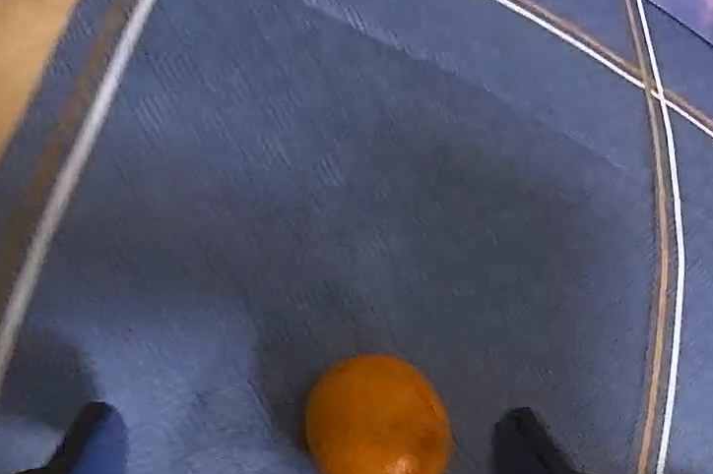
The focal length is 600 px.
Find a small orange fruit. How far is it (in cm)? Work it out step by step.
Location: (379, 433)
Edge pixels: (315, 461), (442, 404)
Apparent span = √((442 - 315)² + (461 - 404)²) = 139 px
True span ≈ 3.0 cm
Distance from the camera = focal length × true span / apparent span = 600 × 3.0 / 139 = 12.9 cm
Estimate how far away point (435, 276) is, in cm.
16.3
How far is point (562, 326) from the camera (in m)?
0.171
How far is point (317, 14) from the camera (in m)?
0.180
